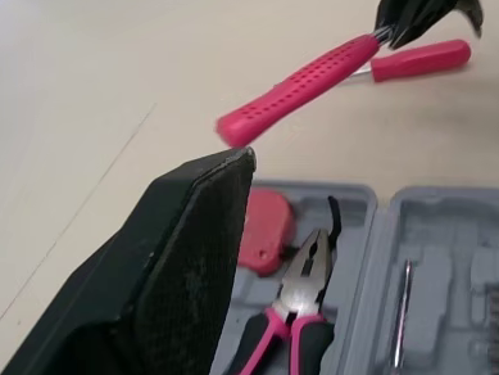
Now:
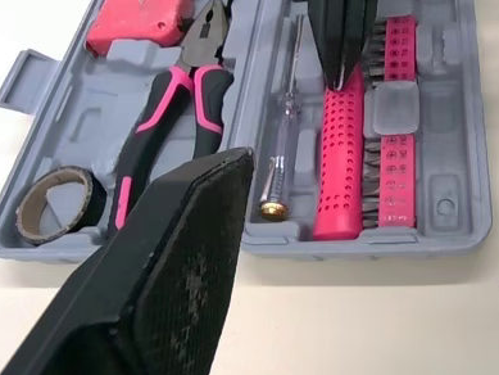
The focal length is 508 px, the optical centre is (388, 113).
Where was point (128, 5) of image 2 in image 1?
hidden
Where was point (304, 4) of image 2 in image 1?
[415, 249]
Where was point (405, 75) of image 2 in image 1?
out of view
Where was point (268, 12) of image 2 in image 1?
[377, 257]
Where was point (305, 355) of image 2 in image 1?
out of view
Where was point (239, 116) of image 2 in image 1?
out of view
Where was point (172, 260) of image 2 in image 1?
on the gripper
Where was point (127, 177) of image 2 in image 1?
out of view
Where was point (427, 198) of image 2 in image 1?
out of view
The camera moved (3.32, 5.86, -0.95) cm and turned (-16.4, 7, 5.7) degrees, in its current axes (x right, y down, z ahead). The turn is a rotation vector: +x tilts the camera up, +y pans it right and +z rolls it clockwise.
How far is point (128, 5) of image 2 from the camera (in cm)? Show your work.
Same point in image 1: hidden, so can't triangulate
Depth by eye ≈ 31.8 cm
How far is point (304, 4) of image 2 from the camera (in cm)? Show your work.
Same point in image 1: (415, 249)
Lens distortion: small
Without the rotation = (415, 249) rotated by (16.4, -7, -5.7) degrees = (358, 100)
Disparity in y = 100 − 4 = 96 px
Pixels from centre = 100 − 113 = -13 px
Depth = (focal length × move down − pixels from centre × move ahead) / disparity = (508 × 5.86 − (-13) × (-0.95)) / 96 = (2976.88 − 12.35) / 96 = 2964.53 / 96 = 30.9 cm
